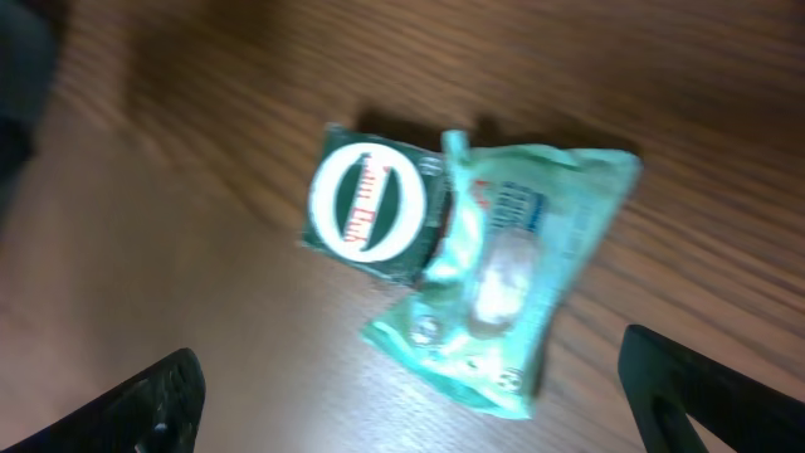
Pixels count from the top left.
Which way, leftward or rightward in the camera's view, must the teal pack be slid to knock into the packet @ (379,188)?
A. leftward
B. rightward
A
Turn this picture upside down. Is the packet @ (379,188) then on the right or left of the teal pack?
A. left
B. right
B
